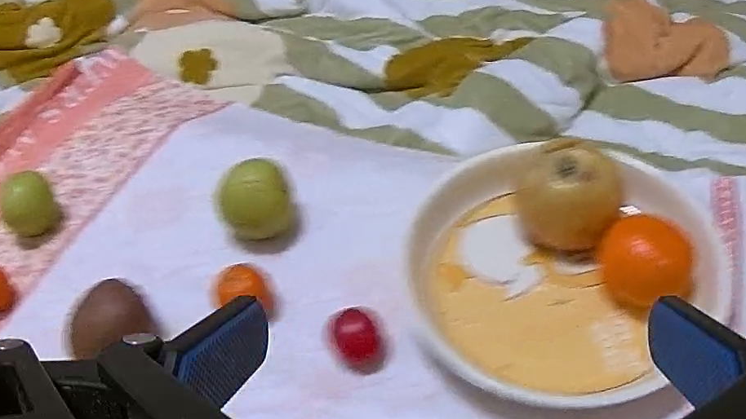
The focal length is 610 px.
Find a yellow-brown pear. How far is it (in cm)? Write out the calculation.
Pixel: (568, 200)
Endpoints: (556, 253), (580, 143)
Apparent size = √((580 − 556)² + (253 − 143)²) = 113 px
Real size ≈ 6.9 cm
Distance = focal length × real size / apparent size = 610 × 6.9 / 113 = 37.2 cm
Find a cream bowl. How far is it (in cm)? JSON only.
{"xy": [446, 228], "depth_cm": 39.6}
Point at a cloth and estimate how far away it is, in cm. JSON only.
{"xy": [364, 179], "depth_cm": 44.8}
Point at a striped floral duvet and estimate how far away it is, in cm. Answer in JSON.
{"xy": [446, 41], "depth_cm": 92.3}
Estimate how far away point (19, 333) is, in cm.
33.3
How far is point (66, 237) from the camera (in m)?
0.404
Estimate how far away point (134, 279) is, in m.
0.376
